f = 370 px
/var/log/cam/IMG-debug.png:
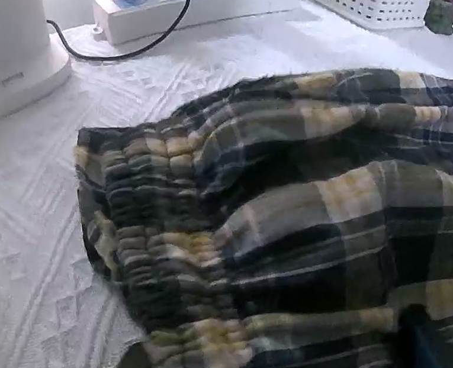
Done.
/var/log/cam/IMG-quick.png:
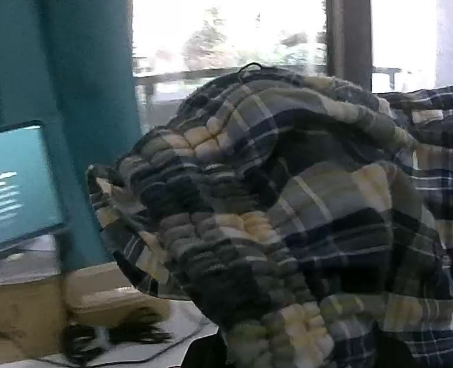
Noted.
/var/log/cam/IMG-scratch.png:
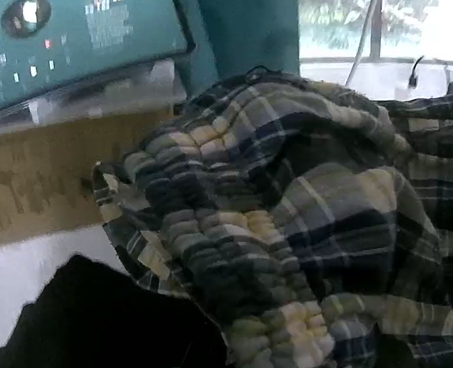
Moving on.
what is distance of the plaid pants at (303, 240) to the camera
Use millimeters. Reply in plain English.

84 millimeters, roughly.

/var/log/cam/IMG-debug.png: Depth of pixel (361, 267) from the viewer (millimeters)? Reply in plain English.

I'd estimate 102 millimeters.

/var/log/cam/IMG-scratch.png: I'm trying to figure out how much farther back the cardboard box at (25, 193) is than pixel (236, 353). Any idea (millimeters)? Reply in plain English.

Looks like 255 millimeters.

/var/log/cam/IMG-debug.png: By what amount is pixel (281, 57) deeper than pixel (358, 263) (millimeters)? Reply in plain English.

Roughly 142 millimeters.

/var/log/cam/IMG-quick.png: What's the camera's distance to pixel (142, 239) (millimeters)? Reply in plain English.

Approximately 90 millimeters.

